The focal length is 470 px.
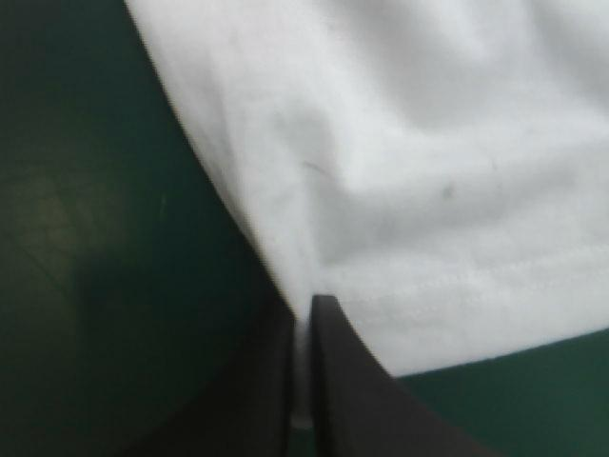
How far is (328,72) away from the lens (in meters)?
0.11

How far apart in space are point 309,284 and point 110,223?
49mm

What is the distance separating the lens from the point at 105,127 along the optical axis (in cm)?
10.6

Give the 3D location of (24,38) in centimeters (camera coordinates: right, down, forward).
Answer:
(-5.8, -3.5, 10.0)

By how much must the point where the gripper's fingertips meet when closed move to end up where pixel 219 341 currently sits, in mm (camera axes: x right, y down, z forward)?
(-22, 3, -1)

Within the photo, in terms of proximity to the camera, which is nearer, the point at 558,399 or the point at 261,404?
the point at 261,404

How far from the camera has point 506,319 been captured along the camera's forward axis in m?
0.12

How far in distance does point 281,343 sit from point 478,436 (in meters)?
0.08

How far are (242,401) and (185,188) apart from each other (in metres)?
0.05

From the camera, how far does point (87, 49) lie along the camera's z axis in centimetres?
10.2

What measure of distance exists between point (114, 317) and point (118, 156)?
0.128 ft

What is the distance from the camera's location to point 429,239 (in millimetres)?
118

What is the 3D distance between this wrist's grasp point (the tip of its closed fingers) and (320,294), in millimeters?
11

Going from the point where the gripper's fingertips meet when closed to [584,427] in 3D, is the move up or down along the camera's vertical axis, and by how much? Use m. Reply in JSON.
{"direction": "down", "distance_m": 0.031}

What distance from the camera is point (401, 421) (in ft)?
0.22

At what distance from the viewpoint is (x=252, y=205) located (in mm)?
109

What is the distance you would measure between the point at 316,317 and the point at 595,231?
0.257 ft

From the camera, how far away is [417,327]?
0.388ft

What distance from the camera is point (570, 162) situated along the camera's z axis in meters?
0.12

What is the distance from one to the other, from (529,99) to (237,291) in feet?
0.29

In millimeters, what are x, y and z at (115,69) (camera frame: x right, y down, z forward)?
(-40, -30, 103)

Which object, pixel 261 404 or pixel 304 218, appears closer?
pixel 261 404

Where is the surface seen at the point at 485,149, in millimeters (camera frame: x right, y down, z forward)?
(46, -14, 118)

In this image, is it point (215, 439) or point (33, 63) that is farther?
point (33, 63)

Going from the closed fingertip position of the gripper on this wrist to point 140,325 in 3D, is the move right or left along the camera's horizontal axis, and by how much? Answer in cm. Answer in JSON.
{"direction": "left", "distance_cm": 4.1}
